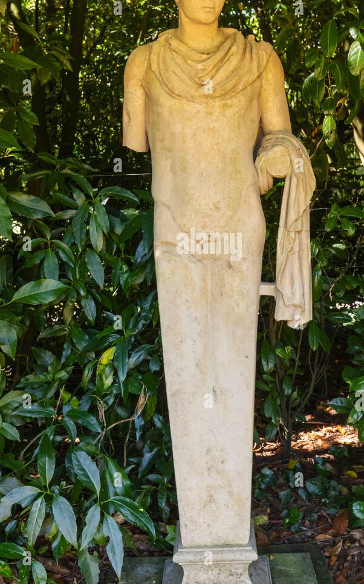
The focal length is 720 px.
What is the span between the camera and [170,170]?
2571 mm

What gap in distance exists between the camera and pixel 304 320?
2.67 m

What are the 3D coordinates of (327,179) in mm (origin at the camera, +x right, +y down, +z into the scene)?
(826, -641, 4046)

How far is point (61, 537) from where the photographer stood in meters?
2.98

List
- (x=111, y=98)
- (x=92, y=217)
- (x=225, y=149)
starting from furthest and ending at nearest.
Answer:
(x=111, y=98)
(x=92, y=217)
(x=225, y=149)

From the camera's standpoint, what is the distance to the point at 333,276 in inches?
157

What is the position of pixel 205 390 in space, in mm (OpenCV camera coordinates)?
(88, 369, 2713)

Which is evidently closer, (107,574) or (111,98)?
(107,574)

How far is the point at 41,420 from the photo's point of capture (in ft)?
11.3

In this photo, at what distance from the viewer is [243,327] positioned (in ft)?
8.69

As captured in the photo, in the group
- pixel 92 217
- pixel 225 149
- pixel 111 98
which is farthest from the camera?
pixel 111 98

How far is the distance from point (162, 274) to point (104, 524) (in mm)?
1010

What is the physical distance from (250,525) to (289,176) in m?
1.38

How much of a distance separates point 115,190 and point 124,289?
0.45 meters

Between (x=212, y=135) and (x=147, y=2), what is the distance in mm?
2634

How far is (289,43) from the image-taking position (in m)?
3.99

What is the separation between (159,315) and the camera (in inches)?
109

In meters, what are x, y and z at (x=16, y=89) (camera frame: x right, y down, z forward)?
(-0.66, -0.81, 2.87)

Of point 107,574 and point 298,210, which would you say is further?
point 107,574

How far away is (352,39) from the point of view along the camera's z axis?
389 cm

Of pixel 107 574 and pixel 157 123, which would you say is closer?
pixel 157 123

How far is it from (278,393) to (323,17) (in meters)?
2.27

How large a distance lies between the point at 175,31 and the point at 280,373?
6.66 ft
